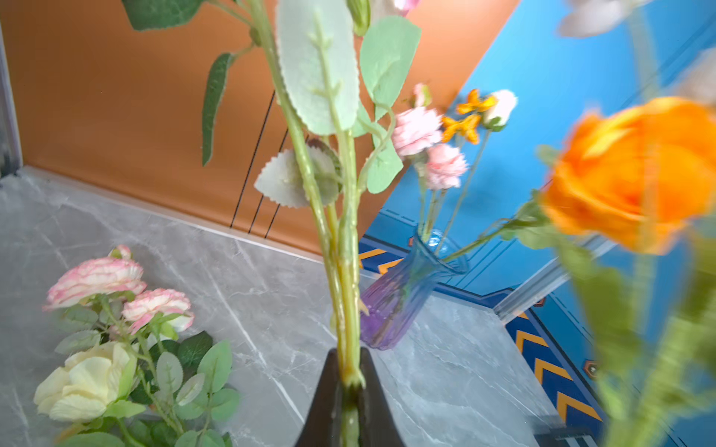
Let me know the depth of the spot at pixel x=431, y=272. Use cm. 38.1 cm.
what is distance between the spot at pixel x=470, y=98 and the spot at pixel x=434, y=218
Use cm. 19.0 cm.
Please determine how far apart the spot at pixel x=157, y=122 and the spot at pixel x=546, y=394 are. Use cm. 100.0 cm.
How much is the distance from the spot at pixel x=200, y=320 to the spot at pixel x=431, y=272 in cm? 34.2 cm.
